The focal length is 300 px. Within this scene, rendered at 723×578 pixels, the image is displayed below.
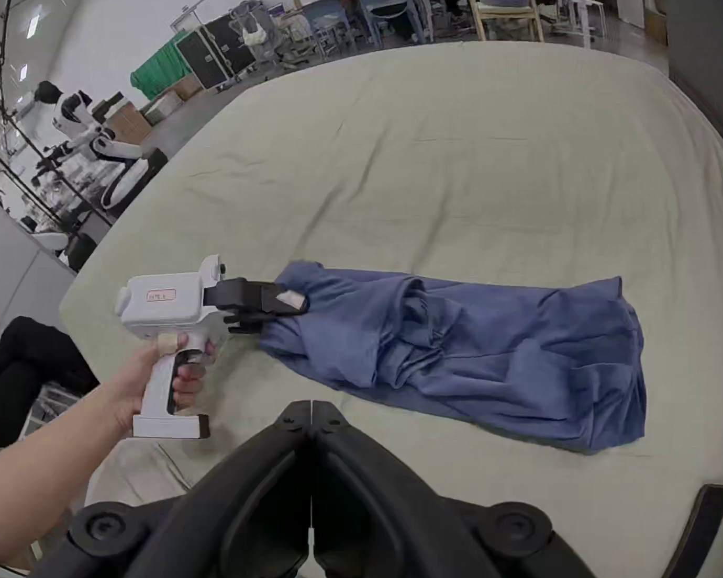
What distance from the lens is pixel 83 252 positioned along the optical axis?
1.56 m

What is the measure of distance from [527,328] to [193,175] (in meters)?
0.96

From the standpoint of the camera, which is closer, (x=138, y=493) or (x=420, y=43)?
(x=138, y=493)

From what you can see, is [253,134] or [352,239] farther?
[253,134]

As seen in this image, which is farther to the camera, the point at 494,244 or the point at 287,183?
the point at 287,183

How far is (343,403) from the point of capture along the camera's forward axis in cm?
31.2

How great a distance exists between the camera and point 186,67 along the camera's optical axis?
557.1 cm

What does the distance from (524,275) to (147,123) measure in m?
7.80

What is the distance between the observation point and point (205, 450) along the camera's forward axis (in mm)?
309

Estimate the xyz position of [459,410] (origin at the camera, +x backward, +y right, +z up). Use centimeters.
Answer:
(-27.4, 10.1, -11.9)

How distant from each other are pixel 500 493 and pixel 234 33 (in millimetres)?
6366

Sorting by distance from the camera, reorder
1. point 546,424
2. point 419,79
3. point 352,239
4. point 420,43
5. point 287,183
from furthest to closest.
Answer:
point 420,43, point 419,79, point 287,183, point 352,239, point 546,424

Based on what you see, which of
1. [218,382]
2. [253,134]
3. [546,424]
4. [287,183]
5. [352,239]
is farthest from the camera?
[253,134]

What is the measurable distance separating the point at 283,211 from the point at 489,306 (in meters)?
0.39

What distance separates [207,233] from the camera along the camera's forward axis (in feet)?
1.88

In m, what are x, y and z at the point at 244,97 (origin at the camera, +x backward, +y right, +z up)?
(-1.236, -0.561, 0.989)

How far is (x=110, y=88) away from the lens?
213.22 inches

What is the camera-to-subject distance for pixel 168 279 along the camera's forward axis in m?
0.30

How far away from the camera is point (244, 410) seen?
1.089 ft

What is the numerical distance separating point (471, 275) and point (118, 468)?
573 millimetres

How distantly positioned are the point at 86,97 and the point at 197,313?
2709mm

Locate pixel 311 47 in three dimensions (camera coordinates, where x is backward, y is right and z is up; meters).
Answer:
(-3.343, -0.570, 3.502)

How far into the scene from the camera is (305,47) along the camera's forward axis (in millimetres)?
3244
